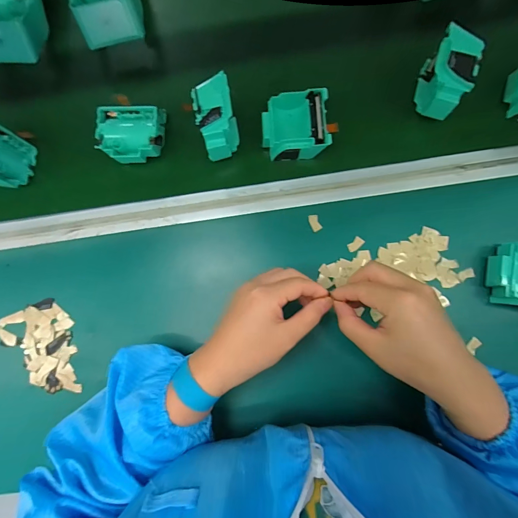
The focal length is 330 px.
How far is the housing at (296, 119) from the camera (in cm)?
41.3
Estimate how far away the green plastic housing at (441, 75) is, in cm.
38.5
